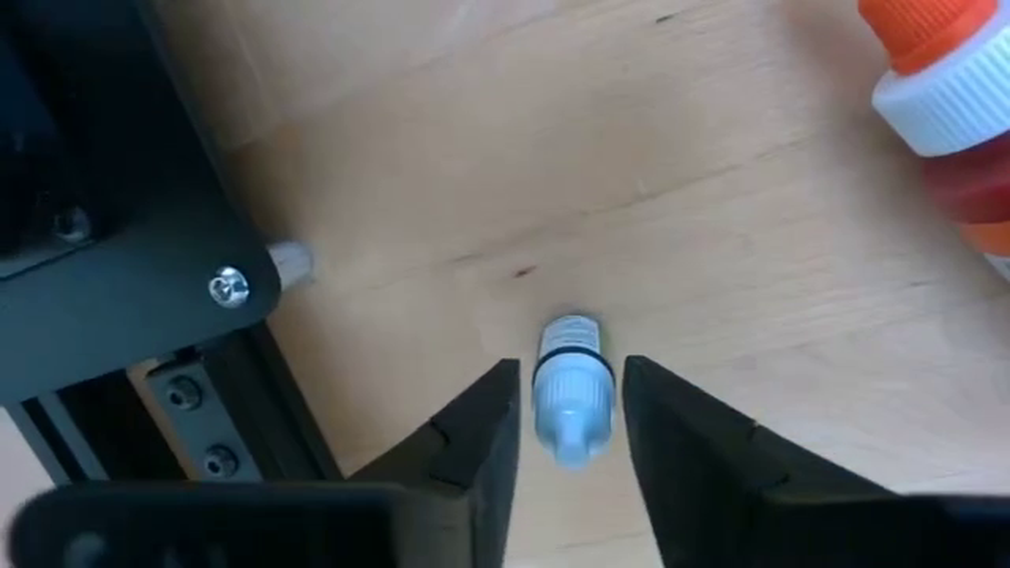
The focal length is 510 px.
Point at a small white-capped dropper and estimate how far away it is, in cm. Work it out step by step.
Location: (568, 401)
Endpoints: (532, 391), (614, 391)
Size in the image = 614 - 532 = 82 px
Actual size ≈ 1.7 cm
Depth = focal length * actual size / size in the image = 510 * 1.7 / 82 = 10.6 cm
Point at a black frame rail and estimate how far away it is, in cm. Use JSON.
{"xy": [142, 237], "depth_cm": 11.0}
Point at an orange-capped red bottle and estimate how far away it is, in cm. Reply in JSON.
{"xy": [947, 97], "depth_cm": 8.7}
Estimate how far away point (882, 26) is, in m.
0.093
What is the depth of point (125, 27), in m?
0.099
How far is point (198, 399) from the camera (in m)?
0.120
